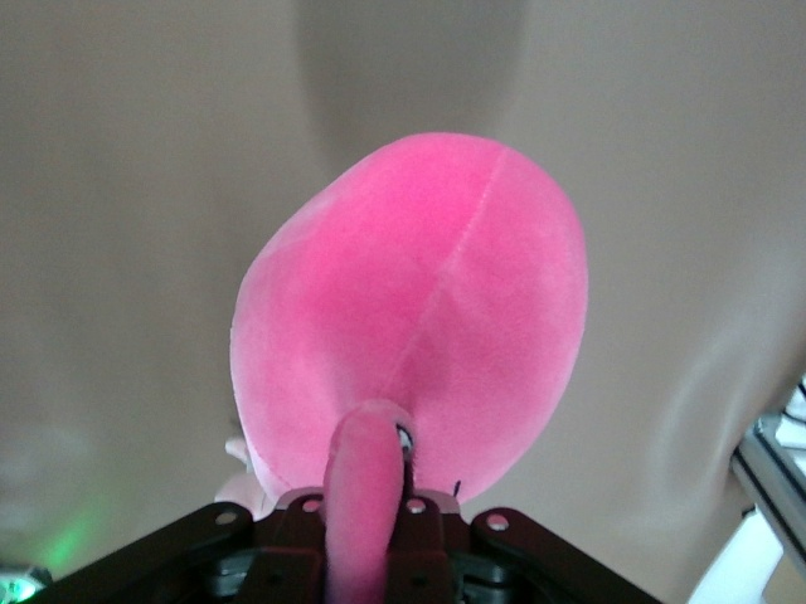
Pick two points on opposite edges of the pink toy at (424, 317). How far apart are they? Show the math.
True size ~ 14.6 cm
Edge pixels: (262, 484), (555, 183)
Size in the image = sqrt((555 - 262)**2 + (484 - 183)**2) = 420 px
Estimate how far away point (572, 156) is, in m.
0.383
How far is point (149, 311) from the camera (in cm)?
50.2
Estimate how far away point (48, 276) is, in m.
0.494
